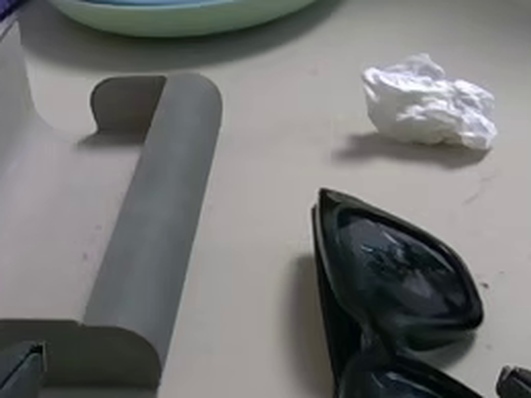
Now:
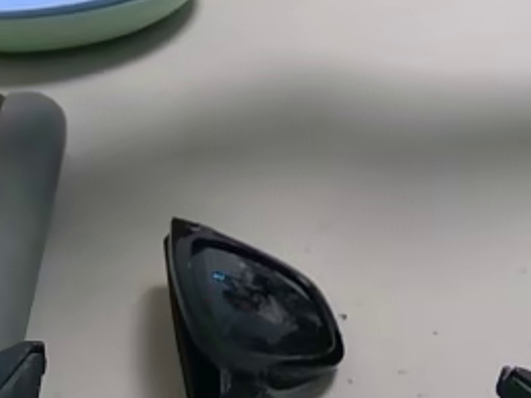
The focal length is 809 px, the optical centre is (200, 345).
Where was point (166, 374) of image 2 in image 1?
[310, 333]
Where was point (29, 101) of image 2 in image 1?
[189, 81]
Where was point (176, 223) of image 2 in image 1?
[324, 193]
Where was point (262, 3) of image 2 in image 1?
out of view
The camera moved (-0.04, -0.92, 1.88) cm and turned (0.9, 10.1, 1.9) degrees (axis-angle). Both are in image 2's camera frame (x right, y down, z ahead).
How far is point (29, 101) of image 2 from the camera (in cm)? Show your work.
In image 1: (189, 81)
Lens distortion: small
With the camera's turn undone = (189, 81) rotated by (-0.9, -10.1, -1.9) degrees = (36, 93)
Parallax in y = 93 - 101 = -8 px, too small to triangulate
Depth ≈ 30.8 cm
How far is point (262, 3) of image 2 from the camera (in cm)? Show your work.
In image 1: out of view, so can't triangulate
Depth ≈ 43.1 cm
